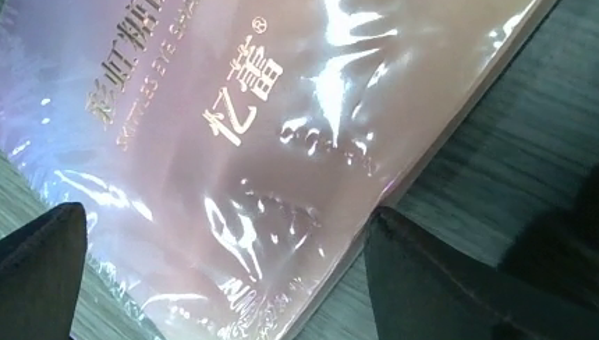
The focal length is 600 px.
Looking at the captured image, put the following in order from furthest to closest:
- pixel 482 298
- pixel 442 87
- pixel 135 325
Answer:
1. pixel 135 325
2. pixel 442 87
3. pixel 482 298

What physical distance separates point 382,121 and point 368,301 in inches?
2.24

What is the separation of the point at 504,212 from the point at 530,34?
4.3 centimetres

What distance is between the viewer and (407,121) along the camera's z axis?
140 millimetres

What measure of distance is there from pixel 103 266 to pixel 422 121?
0.118 m

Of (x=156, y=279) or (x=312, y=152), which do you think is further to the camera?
(x=156, y=279)

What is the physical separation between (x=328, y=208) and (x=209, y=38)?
0.056 metres

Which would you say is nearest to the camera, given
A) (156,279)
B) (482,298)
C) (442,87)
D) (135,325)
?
(482,298)

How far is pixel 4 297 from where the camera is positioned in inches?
3.66

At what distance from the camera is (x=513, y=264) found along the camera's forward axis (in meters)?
0.152

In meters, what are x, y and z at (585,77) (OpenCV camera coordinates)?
(0.062, -0.020, 0.138)

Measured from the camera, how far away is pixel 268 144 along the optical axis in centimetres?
15.9

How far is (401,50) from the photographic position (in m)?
0.138

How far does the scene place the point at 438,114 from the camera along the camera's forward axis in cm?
13.7

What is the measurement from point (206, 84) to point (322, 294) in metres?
0.066

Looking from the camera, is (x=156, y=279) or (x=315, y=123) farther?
(x=156, y=279)

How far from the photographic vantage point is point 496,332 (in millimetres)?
79

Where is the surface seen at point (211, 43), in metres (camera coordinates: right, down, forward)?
(-0.024, -0.035, 0.163)

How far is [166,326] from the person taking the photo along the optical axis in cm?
18.7

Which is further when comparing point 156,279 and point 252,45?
point 156,279

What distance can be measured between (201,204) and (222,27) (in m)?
0.051

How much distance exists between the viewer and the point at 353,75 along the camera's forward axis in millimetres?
145

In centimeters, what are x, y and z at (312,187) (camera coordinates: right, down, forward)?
(0.3, 0.4, 15.5)
